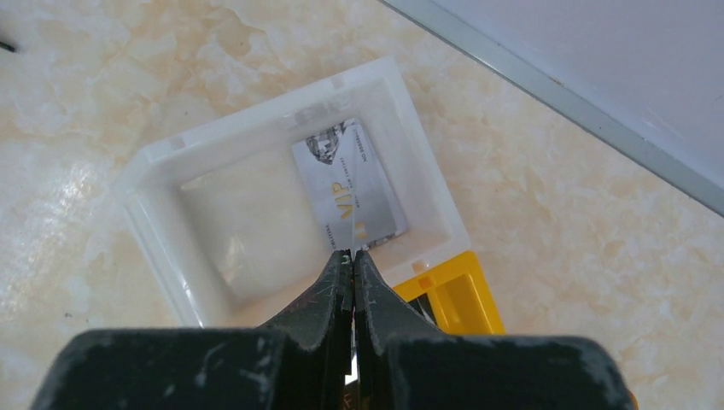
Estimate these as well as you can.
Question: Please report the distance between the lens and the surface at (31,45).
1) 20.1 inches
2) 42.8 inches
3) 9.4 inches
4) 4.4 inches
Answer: 3) 9.4 inches

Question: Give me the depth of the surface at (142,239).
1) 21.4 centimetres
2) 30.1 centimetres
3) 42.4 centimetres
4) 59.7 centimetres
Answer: 1) 21.4 centimetres

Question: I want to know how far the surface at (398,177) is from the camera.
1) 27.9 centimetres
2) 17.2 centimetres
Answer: 1) 27.9 centimetres

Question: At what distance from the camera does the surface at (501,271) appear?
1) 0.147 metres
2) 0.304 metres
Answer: 2) 0.304 metres

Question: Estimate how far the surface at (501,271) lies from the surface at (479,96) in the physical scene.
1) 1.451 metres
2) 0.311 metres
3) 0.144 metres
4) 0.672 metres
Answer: 3) 0.144 metres

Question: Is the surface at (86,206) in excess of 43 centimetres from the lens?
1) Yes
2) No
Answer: 2) No

